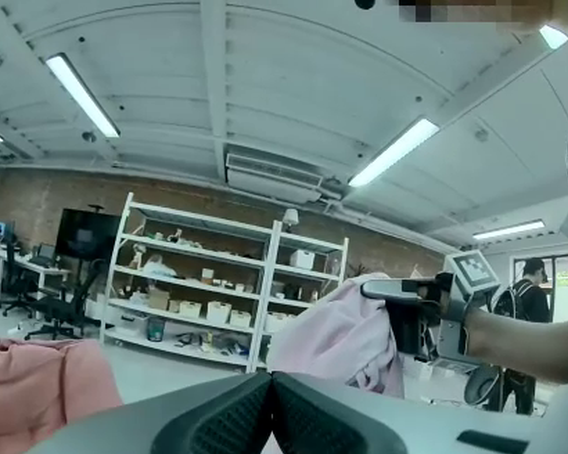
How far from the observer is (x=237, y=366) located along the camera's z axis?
8.121 feet

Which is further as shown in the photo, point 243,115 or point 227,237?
point 227,237

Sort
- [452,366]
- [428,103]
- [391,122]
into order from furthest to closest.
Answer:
[391,122], [428,103], [452,366]

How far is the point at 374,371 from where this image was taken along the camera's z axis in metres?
0.208

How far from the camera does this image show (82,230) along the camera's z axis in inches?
99.29

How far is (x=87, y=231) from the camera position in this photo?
2544 millimetres

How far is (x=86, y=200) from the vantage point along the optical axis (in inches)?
119.04

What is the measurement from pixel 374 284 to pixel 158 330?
298.7 centimetres

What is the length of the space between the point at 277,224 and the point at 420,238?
2.898 meters

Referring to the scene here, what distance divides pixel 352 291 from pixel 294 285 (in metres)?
3.019

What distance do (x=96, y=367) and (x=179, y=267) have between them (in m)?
2.807

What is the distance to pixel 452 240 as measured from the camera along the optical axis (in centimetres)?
405.3

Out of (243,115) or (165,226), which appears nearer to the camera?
(243,115)

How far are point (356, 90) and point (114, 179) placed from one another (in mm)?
4016

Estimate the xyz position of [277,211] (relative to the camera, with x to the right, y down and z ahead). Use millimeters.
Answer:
(-108, -284, 3717)

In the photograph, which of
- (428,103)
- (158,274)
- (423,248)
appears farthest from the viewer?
(423,248)

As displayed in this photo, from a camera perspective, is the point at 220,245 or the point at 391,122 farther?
the point at 220,245

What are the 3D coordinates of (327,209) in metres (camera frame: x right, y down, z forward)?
(0.753, -0.310, 3.659)

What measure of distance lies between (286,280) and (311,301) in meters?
0.533

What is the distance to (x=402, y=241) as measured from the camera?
4128 mm

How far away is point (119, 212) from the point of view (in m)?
3.119

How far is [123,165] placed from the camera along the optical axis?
10.787 feet

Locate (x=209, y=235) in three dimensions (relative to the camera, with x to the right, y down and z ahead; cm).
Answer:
(-120.1, 12.2, 329.8)
